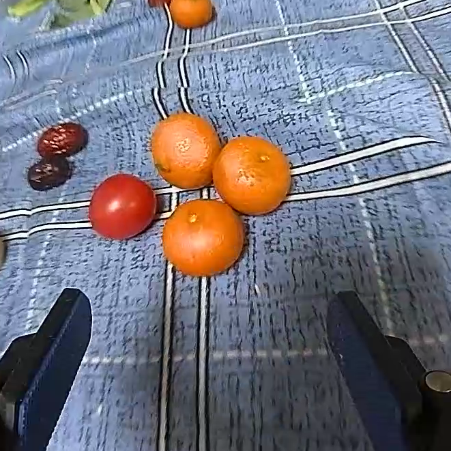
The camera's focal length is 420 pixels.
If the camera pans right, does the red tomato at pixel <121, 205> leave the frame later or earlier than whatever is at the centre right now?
earlier
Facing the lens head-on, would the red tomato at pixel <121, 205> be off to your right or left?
right
